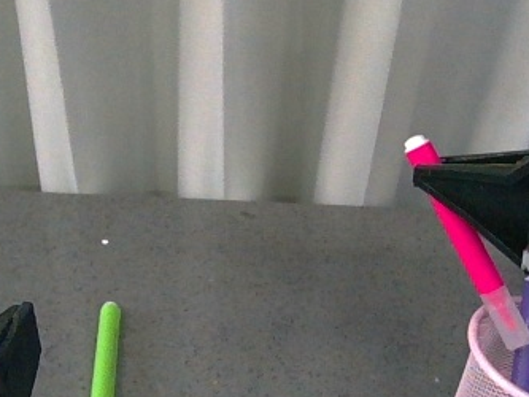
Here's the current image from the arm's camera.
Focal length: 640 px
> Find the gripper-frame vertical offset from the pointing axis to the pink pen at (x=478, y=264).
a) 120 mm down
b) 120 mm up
a)
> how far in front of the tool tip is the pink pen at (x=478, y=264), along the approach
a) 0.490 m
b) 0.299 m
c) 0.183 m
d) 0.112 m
c)
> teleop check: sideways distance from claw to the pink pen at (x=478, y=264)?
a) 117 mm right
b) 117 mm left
a)
